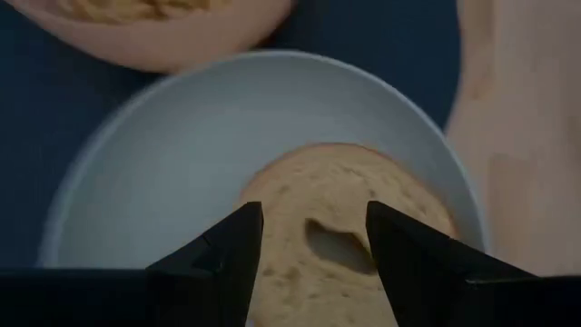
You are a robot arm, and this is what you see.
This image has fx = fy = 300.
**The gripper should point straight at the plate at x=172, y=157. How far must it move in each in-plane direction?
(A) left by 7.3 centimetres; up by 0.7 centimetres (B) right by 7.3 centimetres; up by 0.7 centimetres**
A

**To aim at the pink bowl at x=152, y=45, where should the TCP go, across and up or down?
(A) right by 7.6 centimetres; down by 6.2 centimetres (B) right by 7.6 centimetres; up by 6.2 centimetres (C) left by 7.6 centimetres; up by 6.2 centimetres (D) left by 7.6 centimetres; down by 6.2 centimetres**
C

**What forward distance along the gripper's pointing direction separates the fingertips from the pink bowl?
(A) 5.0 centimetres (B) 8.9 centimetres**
A

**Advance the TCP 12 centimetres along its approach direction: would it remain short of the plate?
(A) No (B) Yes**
A

